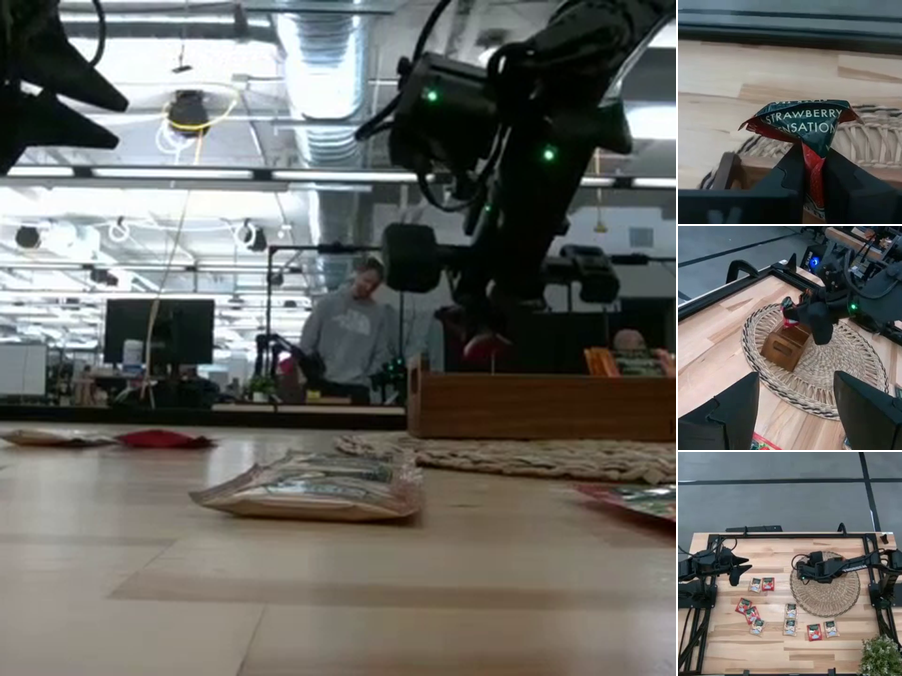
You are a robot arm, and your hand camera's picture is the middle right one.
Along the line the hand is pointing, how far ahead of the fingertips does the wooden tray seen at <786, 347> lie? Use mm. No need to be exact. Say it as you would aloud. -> three hundred four millimetres
